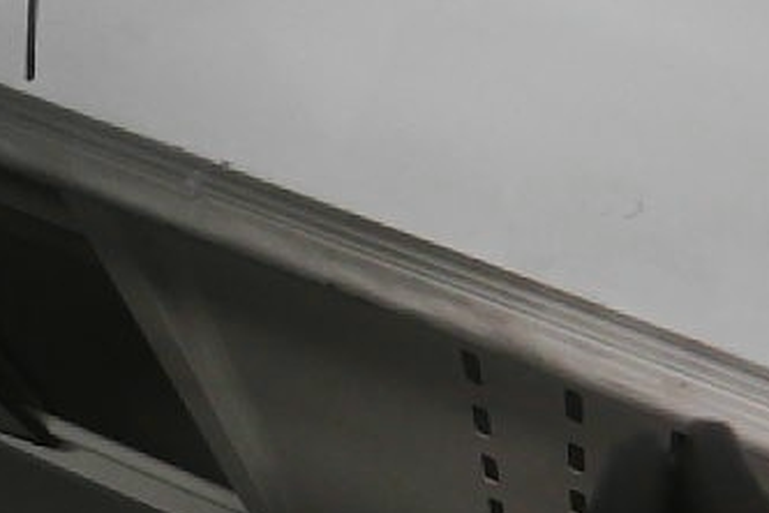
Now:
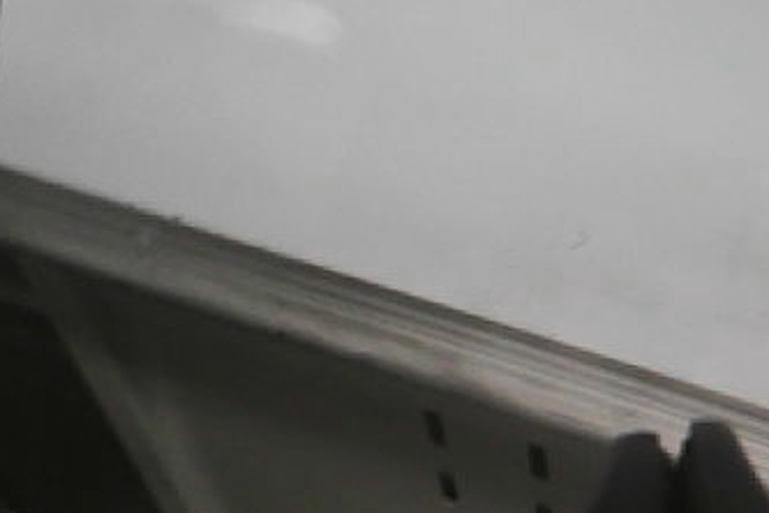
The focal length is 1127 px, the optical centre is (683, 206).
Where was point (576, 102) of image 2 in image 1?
[636, 68]
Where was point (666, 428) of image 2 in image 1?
[712, 404]
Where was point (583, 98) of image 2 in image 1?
[643, 64]
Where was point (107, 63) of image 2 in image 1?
[155, 2]
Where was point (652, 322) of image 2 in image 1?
[705, 295]
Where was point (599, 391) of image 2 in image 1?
[648, 362]
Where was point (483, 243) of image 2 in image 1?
[536, 207]
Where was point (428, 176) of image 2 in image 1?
[481, 136]
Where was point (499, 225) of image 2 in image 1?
[553, 189]
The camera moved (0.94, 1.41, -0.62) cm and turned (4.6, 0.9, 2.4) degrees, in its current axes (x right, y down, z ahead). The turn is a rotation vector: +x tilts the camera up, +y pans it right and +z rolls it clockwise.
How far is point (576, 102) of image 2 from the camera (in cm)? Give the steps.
Same point in image 1: (636, 68)
Lens distortion: small
Without the rotation = (636, 68) rotated by (-4.6, -0.9, -2.4) degrees = (615, 161)
Shift in y = 161 − 102 = 59 px
Pixels from centre = 161 − 206 = -45 px
Depth = (focal length × move down − pixels from centre × move ahead) / shift = (1127 × 1.41 − (-45) × (-0.62)) / 59 = (1589.07 − 27.9) / 59 = 1561.17 / 59 = 26.5 cm
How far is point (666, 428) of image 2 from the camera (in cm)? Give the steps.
Same point in image 1: (712, 404)
Lens distortion: small
Without the rotation = (712, 404) rotated by (-4.6, -0.9, -2.4) degrees = (705, 498)
Shift in y = 498 − 428 = 70 px
Pixels from centre = 498 − 206 = 292 px
Depth = (focal length × move down − pixels from centre × move ahead) / shift = (1127 × 1.41 − 292 × (-0.62)) / 70 = (1589.07 − (-181.04)) / 70 = 1770.11 / 70 = 25.3 cm
